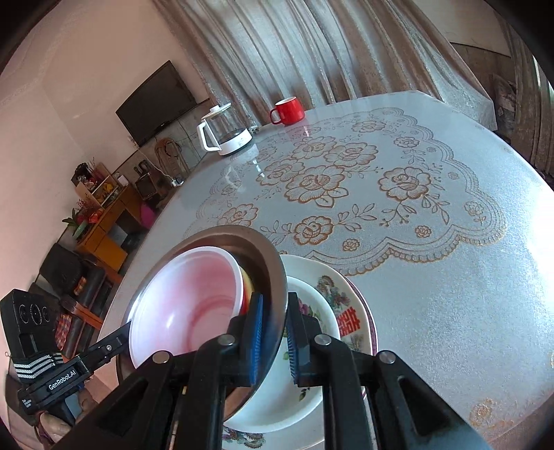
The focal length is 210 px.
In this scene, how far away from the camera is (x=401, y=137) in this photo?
1.096 feet

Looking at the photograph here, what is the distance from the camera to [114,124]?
1796 millimetres

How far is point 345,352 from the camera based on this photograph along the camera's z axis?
67mm

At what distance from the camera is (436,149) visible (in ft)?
0.887

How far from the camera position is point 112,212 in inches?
87.43

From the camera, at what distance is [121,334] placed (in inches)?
5.11

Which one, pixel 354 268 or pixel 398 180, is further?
pixel 398 180

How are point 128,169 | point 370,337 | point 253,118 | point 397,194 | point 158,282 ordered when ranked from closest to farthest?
point 370,337
point 158,282
point 397,194
point 253,118
point 128,169

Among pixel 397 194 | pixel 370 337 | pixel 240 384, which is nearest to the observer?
pixel 240 384

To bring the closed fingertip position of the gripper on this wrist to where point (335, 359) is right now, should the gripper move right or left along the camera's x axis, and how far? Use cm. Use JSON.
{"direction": "right", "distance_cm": 2.1}

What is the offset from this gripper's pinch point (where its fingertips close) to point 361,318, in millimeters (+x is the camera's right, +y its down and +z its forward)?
(65, 20, 13)

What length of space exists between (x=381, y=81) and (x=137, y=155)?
273.9cm

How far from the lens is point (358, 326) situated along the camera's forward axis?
0.458 feet

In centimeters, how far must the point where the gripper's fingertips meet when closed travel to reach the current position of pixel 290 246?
15.7

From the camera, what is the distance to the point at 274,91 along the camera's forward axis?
4.874 feet

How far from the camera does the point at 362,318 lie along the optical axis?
0.142 m

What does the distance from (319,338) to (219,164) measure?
0.665 m

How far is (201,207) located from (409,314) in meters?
0.450

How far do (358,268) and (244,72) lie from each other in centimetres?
190.5

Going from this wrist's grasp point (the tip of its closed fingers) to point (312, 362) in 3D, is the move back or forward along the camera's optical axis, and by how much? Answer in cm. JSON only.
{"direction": "back", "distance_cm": 6.1}

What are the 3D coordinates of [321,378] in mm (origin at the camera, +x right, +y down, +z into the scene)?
(17, 48, 63)

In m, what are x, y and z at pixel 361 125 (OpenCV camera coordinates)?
(0.218, -0.287, 0.433)

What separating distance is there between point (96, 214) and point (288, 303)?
10.205 feet

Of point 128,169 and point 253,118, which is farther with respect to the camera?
point 128,169

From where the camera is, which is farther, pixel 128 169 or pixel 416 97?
pixel 128 169

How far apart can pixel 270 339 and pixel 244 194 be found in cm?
36.1

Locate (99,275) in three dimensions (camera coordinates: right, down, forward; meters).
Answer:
(-2.098, 0.398, 1.925)
